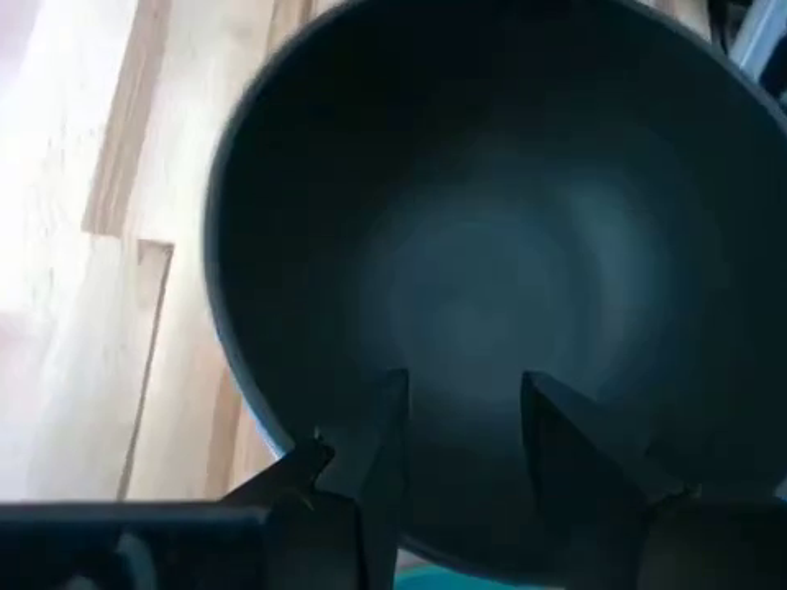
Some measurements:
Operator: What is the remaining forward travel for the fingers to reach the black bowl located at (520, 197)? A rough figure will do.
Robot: 9 centimeters
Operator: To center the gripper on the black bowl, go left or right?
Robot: Right
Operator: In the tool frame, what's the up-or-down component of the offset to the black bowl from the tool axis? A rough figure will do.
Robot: Up by 3 centimeters
